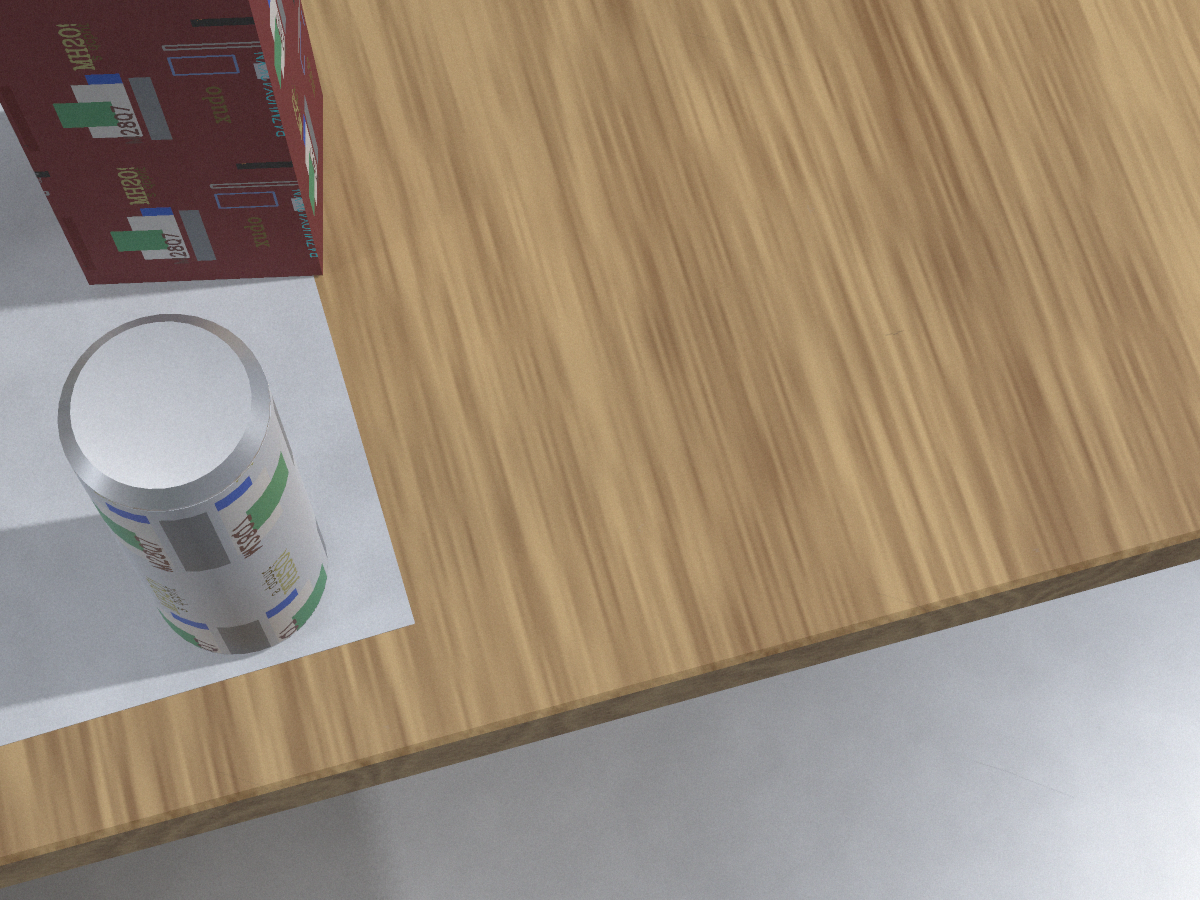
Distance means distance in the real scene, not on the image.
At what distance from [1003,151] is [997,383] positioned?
0.269 ft

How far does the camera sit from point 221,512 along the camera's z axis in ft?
1.915

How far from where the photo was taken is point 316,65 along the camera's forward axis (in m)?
0.766

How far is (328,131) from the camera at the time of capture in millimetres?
757

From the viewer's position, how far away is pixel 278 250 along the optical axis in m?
0.719

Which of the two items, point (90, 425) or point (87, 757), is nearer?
point (90, 425)

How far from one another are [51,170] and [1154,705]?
969 mm

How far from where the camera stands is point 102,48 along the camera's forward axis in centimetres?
60.6

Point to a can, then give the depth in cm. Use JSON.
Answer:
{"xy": [196, 480], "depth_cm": 56.9}

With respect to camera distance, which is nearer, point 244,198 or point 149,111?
point 149,111

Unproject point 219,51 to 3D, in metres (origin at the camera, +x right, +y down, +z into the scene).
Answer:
(-0.100, -0.105, 0.610)

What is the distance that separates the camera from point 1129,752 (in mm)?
1447

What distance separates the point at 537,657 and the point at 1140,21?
29.4 centimetres

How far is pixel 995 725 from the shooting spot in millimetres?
1454

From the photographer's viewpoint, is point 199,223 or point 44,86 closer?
point 44,86

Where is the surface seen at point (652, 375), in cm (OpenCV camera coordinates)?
(1.6, -2.3, 72.5)

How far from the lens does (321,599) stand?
69.8 cm

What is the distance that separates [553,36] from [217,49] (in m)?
0.184
